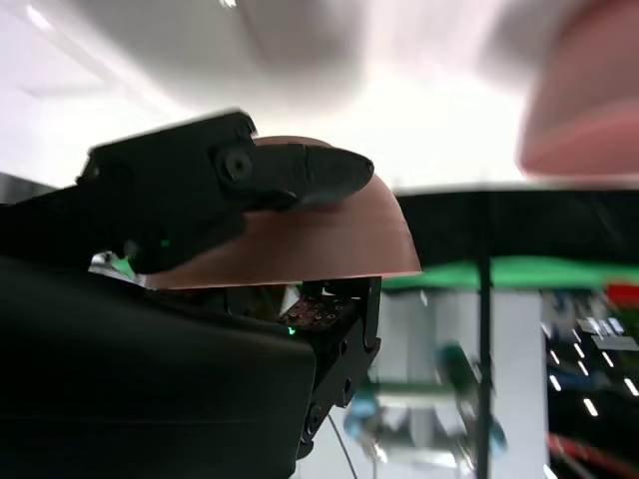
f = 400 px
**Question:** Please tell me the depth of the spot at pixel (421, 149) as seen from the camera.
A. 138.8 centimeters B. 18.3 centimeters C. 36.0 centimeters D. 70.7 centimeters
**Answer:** C

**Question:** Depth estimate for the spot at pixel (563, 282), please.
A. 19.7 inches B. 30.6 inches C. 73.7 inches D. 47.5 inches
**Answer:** B

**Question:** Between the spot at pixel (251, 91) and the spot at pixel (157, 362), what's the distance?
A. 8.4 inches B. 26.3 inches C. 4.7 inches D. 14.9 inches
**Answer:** A

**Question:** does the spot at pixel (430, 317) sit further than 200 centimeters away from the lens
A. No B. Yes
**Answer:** A

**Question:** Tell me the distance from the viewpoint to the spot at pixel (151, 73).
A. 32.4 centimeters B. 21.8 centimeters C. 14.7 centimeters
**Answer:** B

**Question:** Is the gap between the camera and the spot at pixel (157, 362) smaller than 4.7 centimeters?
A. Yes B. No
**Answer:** B

